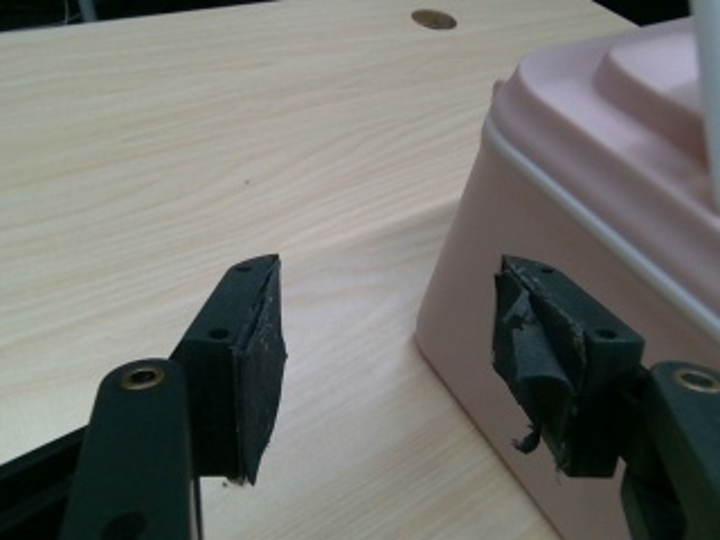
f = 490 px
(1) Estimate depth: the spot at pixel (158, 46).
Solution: 41.1 cm.
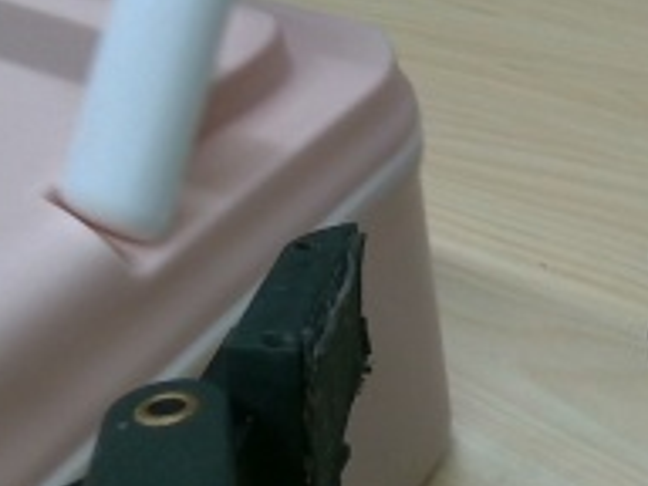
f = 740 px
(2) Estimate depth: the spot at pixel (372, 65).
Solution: 15.2 cm.
